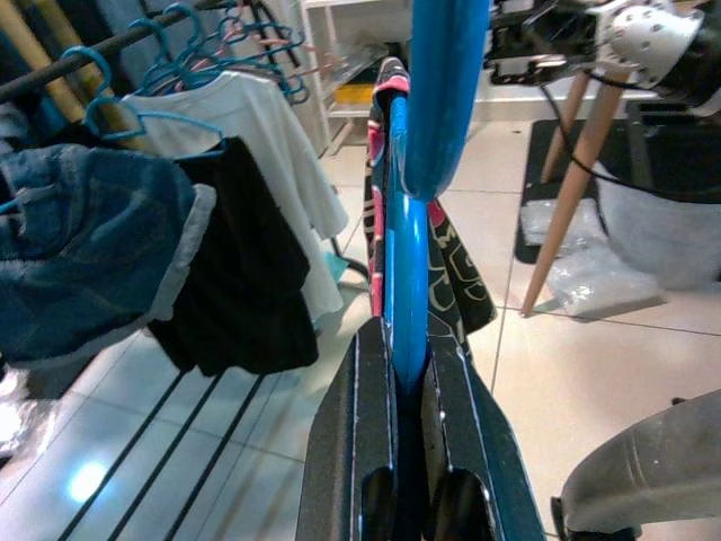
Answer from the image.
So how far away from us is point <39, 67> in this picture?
Around 636 millimetres.
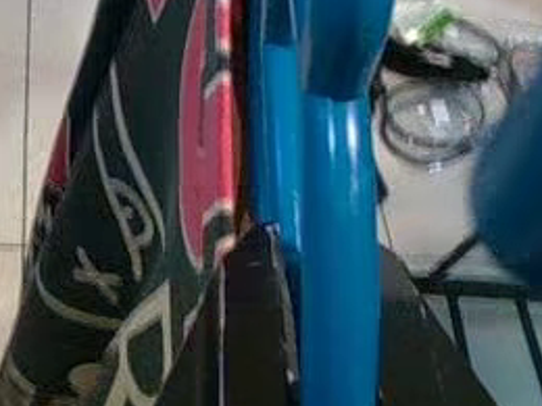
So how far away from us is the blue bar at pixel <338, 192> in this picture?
Around 73 millimetres.
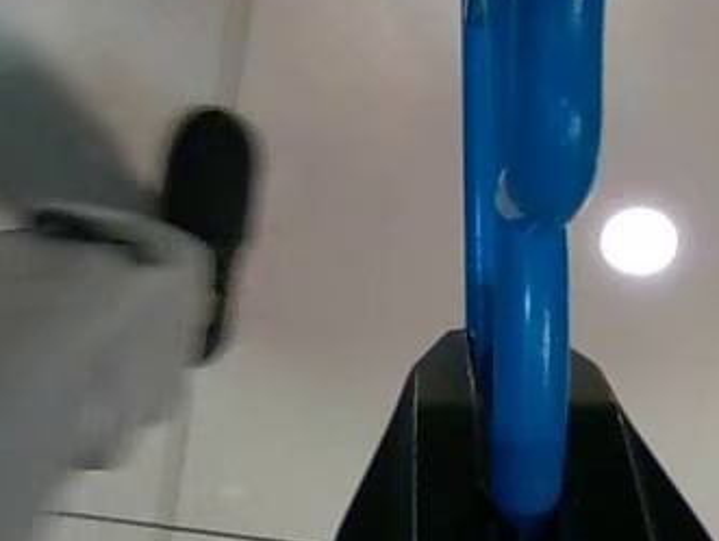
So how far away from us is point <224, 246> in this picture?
Around 642 millimetres.
